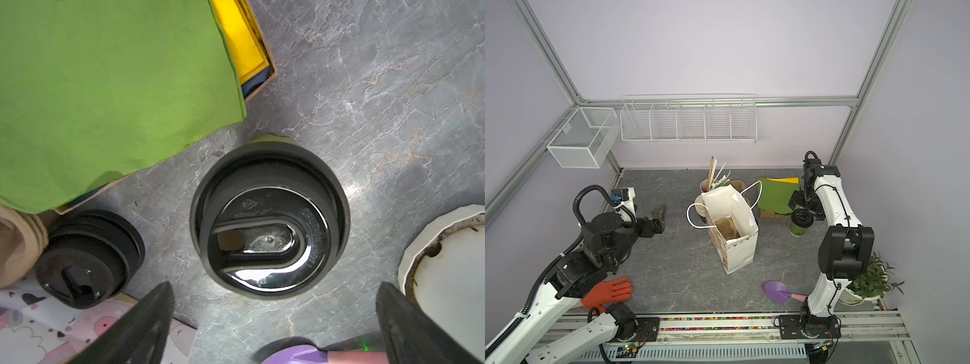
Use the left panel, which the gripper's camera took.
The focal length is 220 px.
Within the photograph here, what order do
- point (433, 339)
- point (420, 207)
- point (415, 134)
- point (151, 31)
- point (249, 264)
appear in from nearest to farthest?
point (433, 339) < point (249, 264) < point (151, 31) < point (415, 134) < point (420, 207)

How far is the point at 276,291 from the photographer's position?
12.2 cm

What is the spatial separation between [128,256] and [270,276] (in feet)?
0.642

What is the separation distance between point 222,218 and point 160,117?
0.350 ft

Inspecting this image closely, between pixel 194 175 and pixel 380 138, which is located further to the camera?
pixel 194 175

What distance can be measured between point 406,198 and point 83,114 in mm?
303

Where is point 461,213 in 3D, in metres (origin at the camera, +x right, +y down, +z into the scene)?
(0.229, 0.031, 0.202)

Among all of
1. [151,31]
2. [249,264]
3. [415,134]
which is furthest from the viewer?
[415,134]

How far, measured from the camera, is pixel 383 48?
0.171 metres

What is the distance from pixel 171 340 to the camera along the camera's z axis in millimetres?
302

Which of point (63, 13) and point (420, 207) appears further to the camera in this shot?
point (420, 207)

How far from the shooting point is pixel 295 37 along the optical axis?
0.179 metres

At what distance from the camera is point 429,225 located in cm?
22.0

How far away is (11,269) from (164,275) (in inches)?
5.33

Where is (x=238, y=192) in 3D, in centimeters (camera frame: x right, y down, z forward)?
(-0.1, 0.4, 10.2)

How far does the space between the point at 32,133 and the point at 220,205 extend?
0.550 feet

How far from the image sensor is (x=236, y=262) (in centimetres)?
11.6

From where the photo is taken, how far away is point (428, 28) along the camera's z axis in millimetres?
160

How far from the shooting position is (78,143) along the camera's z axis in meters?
0.189

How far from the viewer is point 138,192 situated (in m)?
0.260

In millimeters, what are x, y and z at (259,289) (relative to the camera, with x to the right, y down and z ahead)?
(10, 54, 123)

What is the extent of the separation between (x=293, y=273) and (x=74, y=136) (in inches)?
7.33

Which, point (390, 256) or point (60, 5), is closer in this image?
point (60, 5)
